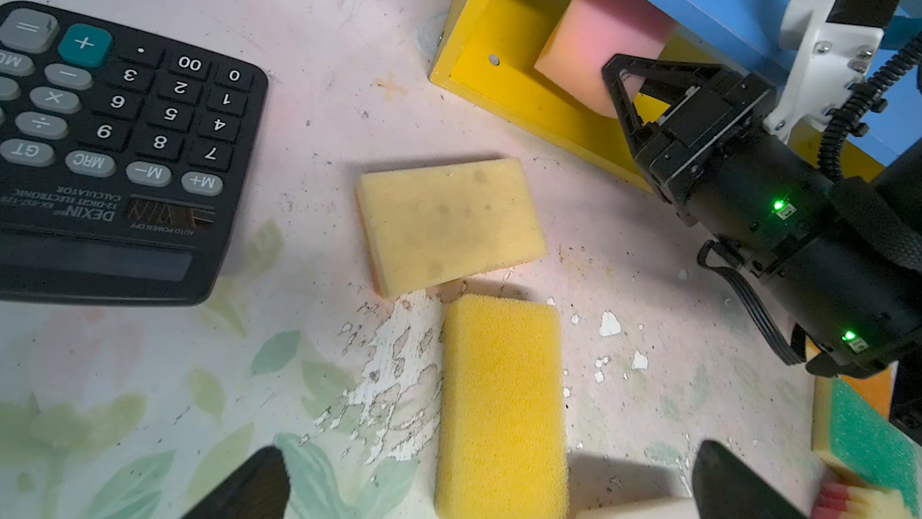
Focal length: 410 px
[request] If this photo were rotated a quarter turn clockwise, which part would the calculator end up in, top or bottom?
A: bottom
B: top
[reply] B: top
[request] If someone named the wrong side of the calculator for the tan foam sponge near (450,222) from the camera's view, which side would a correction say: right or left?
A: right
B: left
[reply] A: right
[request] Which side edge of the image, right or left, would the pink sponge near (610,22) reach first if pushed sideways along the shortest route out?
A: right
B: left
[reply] A: right
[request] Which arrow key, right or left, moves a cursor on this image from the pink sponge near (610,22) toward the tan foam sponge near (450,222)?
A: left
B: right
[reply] A: left
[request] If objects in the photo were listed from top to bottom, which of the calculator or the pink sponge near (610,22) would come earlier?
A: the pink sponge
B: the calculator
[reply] A: the pink sponge
